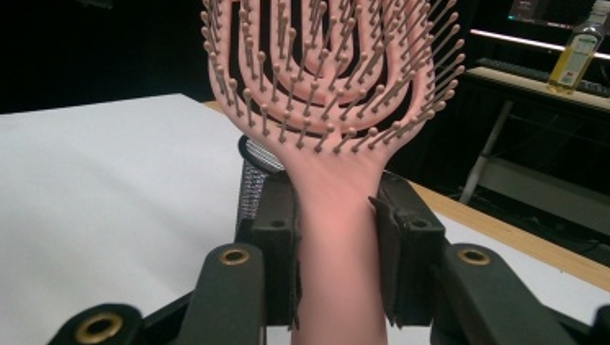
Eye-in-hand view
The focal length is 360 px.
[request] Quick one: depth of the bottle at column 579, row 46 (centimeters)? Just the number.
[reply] 100.9
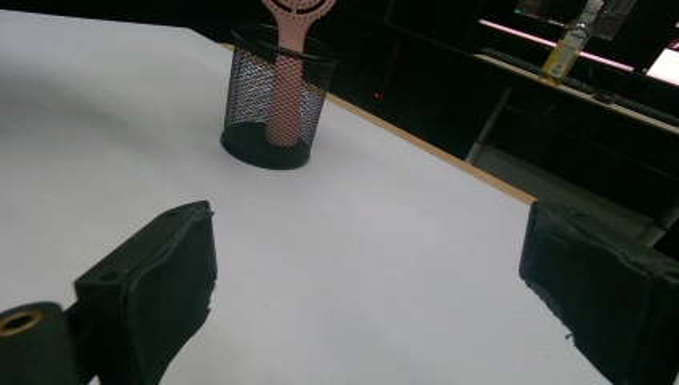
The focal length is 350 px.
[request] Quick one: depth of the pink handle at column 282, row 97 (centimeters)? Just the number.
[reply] 26.9
